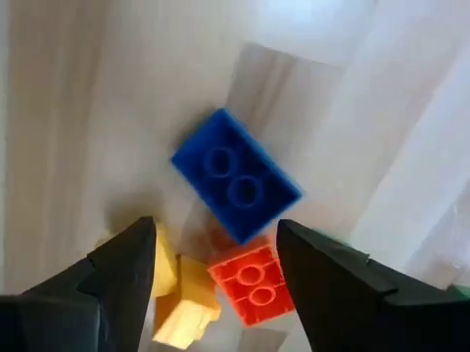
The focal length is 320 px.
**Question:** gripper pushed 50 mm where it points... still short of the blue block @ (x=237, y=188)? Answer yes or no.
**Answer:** No.

